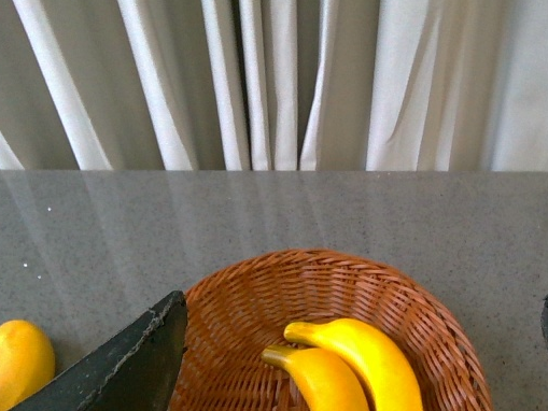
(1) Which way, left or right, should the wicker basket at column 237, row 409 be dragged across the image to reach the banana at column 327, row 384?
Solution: Right
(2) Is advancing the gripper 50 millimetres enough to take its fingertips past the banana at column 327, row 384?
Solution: Nope
